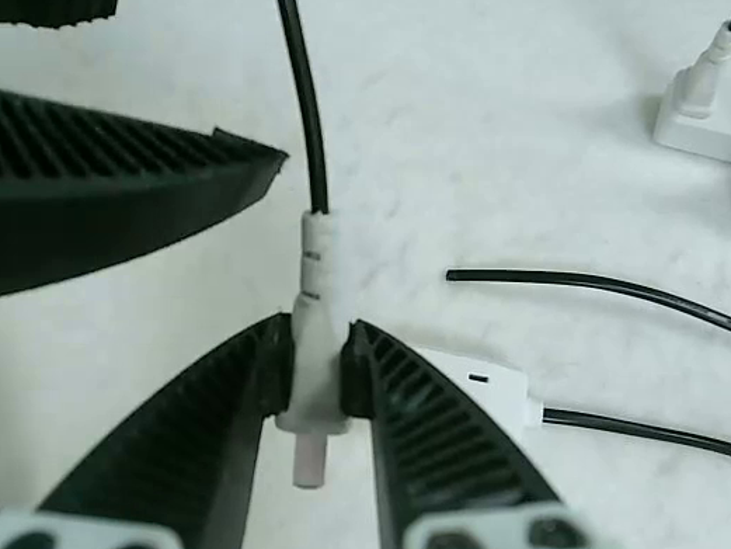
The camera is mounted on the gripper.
### Find the distance between the white two-prong plug located at (x=314, y=402) and the white outlet socket located at (x=483, y=378). Roughly is fine.
14 centimeters

### Which object has the greater depth, the white outlet socket located at (x=483, y=378) or the white two-prong plug located at (x=314, y=402)?
the white outlet socket

### I want to know how far the surface at (x=608, y=211) is from the camera. Roughly is fine.
28 centimeters

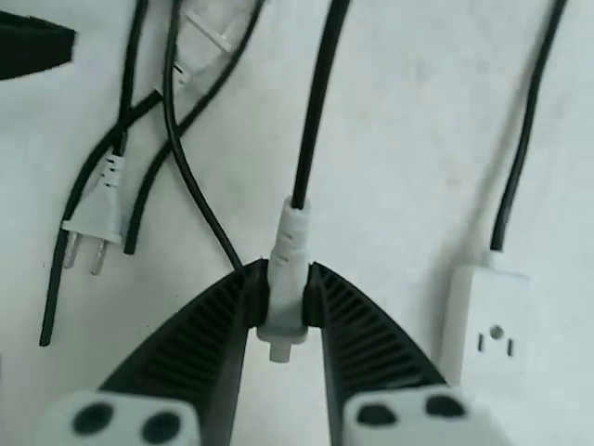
### Find the distance between the surface at (x=582, y=157) and the held white plug located at (x=289, y=232). Roughly is fine.
15 centimeters

### Which object has the greater depth, the face-up white socket block located at (x=488, y=325) or the held white plug located at (x=289, y=232)?
the face-up white socket block

### I want to know how far the surface at (x=458, y=260) is from the camera. Roughly is fine.
19 centimeters

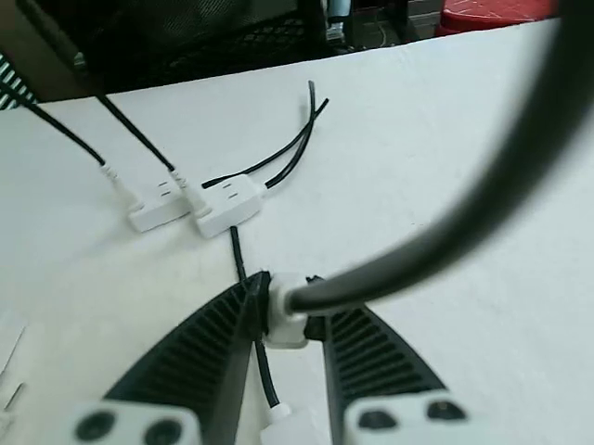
### Find the distance between the surface at (x=263, y=119) and the small two-prong plug located at (x=279, y=319). Roughly is fine.
27 centimeters

### Which object has the greater depth, the surface at (x=192, y=45) or the small two-prong plug located at (x=279, y=319)?
the surface at (x=192, y=45)

### I want to know how far the surface at (x=205, y=132) is from the camera. Roughly is fine.
37 centimeters

